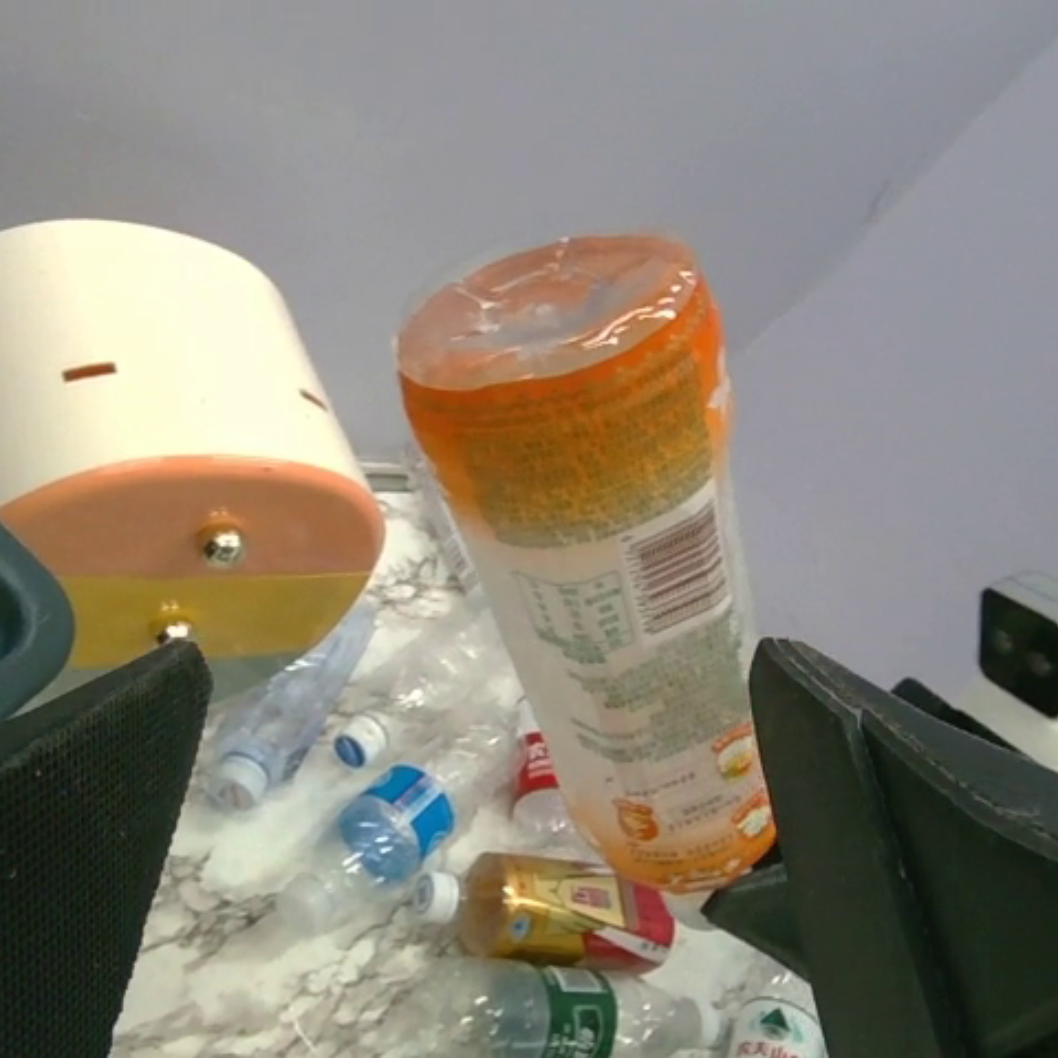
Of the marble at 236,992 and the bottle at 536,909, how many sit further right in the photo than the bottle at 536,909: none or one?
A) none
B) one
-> A) none
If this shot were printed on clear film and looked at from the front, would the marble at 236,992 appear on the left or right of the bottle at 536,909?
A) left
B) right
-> A) left
